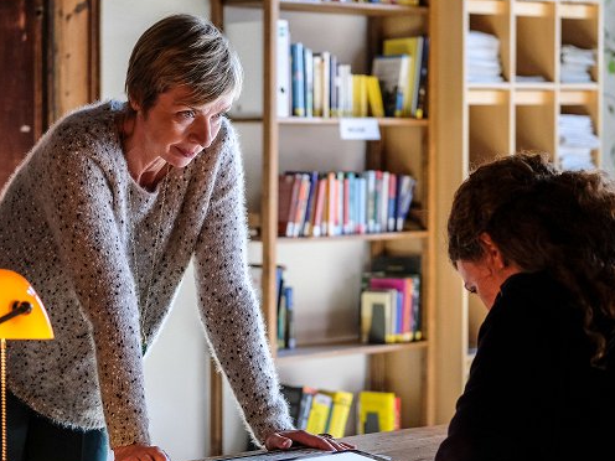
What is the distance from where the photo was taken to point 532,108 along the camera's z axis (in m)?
4.96

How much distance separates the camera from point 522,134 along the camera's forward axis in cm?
501

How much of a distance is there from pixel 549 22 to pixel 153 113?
296cm

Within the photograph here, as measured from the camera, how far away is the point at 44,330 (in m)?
1.81

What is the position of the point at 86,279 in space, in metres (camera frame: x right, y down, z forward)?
(-0.38, 0.08, 2.15)

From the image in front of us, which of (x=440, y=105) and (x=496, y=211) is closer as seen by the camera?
(x=496, y=211)

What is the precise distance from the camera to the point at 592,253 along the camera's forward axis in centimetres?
169

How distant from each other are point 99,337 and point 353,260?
9.22 ft

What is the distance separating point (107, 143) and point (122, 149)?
0.07m

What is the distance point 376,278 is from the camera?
4.78 meters

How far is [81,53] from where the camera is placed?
4.11 meters

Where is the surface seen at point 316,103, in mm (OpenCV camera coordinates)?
(33, -454, 4471)

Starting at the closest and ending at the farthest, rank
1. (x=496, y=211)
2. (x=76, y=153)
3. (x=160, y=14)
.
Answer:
(x=496, y=211), (x=76, y=153), (x=160, y=14)

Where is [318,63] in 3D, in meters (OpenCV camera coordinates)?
(0.04, -0.59, 4.44)

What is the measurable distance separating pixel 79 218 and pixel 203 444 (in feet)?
8.33

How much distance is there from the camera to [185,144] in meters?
2.24

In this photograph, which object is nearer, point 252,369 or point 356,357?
point 252,369

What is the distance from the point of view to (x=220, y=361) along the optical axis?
247 cm

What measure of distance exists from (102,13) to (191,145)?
2044 millimetres

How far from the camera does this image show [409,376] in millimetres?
4867

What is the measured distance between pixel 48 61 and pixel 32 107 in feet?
0.52

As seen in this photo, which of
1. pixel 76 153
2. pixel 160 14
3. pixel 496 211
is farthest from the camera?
pixel 160 14
